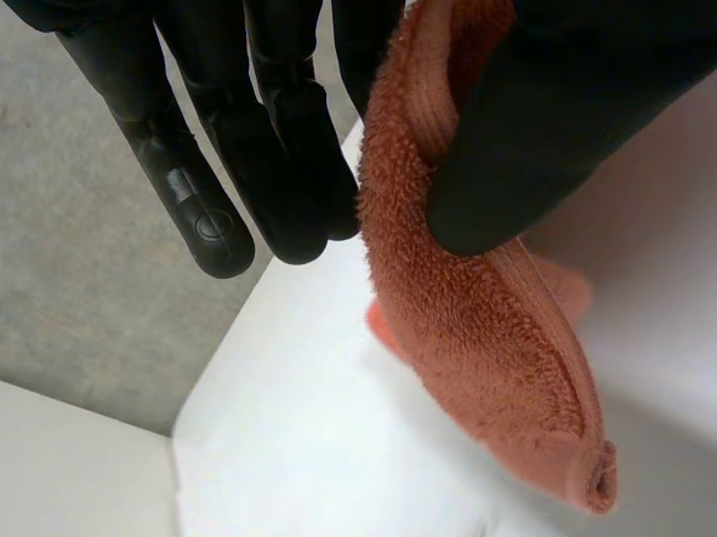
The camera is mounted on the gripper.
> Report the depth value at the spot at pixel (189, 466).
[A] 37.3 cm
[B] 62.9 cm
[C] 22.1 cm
B
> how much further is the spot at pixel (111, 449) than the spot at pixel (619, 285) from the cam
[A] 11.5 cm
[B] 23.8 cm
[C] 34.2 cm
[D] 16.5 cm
C
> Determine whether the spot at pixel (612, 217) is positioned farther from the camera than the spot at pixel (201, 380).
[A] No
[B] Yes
A
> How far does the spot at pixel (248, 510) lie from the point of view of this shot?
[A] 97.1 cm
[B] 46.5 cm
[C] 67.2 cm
B
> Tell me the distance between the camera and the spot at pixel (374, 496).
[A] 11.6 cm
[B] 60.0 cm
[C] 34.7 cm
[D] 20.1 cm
C
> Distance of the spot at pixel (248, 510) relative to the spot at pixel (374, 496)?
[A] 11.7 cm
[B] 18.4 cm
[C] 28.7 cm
B
